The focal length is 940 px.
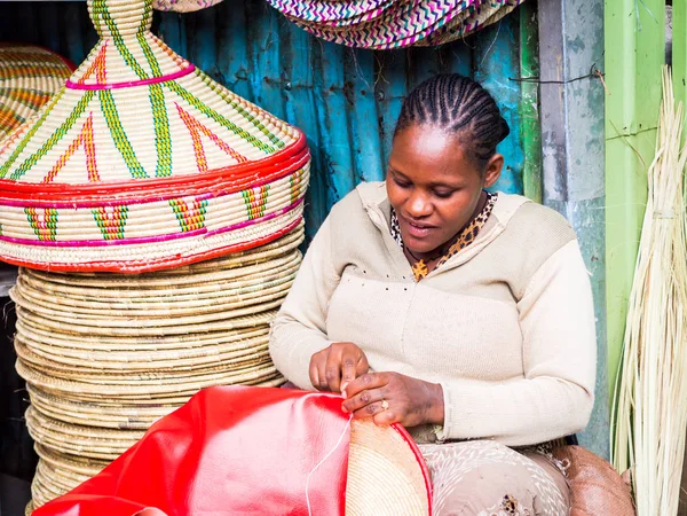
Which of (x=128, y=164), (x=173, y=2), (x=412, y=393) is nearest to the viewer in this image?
(x=412, y=393)

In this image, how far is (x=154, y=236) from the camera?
2.41 meters

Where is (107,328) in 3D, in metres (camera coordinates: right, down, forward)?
(-0.64, 0.19, 2.54)

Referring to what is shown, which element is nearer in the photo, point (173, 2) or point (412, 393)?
point (412, 393)

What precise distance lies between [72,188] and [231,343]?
606mm

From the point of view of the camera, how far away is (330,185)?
3121mm

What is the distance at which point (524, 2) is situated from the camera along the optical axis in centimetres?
241

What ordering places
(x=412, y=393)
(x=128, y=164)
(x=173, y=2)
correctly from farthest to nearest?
(x=173, y=2)
(x=128, y=164)
(x=412, y=393)

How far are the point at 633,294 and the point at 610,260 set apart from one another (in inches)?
4.9

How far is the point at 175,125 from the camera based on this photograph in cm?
252

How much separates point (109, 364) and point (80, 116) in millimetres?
673

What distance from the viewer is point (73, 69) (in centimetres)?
346

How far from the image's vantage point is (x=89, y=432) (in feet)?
8.67

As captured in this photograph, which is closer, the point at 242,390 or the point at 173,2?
the point at 242,390

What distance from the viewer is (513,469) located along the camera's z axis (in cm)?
190

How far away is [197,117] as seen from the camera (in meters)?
2.57

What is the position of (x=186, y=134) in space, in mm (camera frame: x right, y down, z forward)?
(-420, -328, 2514)

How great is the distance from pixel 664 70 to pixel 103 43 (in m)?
1.57

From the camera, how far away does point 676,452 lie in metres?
2.69

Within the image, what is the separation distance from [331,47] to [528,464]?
5.06 feet

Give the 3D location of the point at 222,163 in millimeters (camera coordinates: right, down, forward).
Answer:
(-318, -249, 2482)

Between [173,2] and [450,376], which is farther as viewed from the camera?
[173,2]

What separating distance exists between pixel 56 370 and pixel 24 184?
1.81 ft
